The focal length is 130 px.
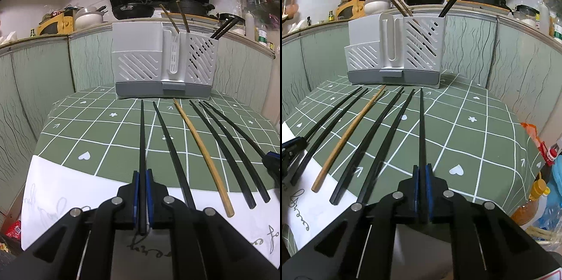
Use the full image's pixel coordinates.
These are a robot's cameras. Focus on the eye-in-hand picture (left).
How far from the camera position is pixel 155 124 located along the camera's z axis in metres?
0.202

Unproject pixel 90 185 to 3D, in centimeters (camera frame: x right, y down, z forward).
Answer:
(-4.8, 4.5, 11.8)

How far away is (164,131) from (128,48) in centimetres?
20.2

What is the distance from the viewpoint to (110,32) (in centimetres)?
56.3

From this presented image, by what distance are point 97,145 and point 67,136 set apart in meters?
0.062

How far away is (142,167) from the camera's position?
0.444ft

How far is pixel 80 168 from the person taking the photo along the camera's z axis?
13.6cm

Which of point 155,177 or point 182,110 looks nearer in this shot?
point 155,177

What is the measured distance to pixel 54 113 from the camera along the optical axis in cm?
24.7

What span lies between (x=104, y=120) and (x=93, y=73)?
70.4 cm

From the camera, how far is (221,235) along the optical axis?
0.041m

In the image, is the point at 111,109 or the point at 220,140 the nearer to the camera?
the point at 220,140

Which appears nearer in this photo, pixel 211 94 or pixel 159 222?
pixel 159 222

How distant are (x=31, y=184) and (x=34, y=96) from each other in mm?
651

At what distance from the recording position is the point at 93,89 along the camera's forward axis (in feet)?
1.204

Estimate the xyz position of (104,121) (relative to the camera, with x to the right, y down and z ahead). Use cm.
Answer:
(-5.8, -3.1, 21.2)

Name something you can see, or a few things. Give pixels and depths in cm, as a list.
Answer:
- green checked cloth (97, 120): 21.7 cm
- white utensil holder (162, 62): 24.8 cm
- wooden chopstick (204, 151): 15.0 cm

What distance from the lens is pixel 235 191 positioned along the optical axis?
4.19 inches
